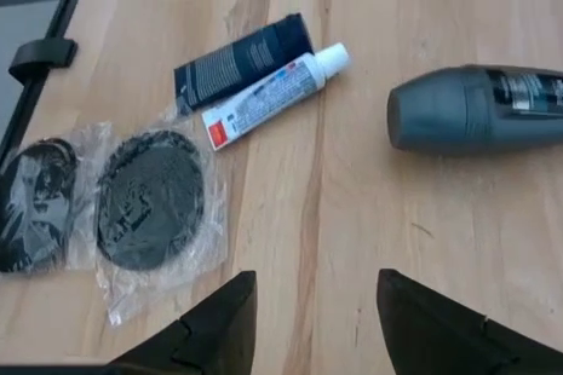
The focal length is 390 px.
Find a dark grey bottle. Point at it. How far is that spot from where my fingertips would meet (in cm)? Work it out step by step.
Where the fingertips would meet: pixel (318, 286), depth ≈ 10.9 cm
Dark grey bottle: pixel (500, 109), depth ≈ 18.7 cm
Ahead = object depth - fingertip depth = 18.7 - 10.9 = 7.8 cm
Right of the fingertips ≈ 9.5 cm
Down from the fingertips ≈ -7.1 cm
Straight-line distance = √(ahead² + right² + down²) = √(7.8² + 9.5² + (-7.1)²) = 14.2 cm
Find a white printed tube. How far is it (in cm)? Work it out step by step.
Position in the image: (276, 93)
Opposite edges: (207, 132), (347, 53)
Apparent size = √((347 - 207)² + (132 - 53)²) = 161 px
Physical size ≈ 10.3 cm
Depth = focal length · physical size / apparent size = 390 · 10.3 / 161 = 25.0 cm
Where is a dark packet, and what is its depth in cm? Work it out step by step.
Position in the image: (241, 57)
Opposite edges: (176, 94), (306, 33)
Apparent size = √((306 - 176)² + (94 - 33)²) = 144 px
Physical size ≈ 10.0 cm
Depth = focal length · physical size / apparent size = 390 · 10.0 / 144 = 27.1 cm
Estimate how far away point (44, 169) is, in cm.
25.9
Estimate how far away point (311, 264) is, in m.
0.214
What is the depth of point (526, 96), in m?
0.188
